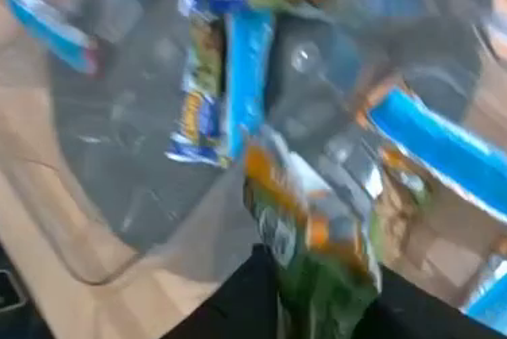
Operator: Find the distance between the wrapper seen at (314, 316) and the camera. (Unit: inches)
Robot: 3.3 inches
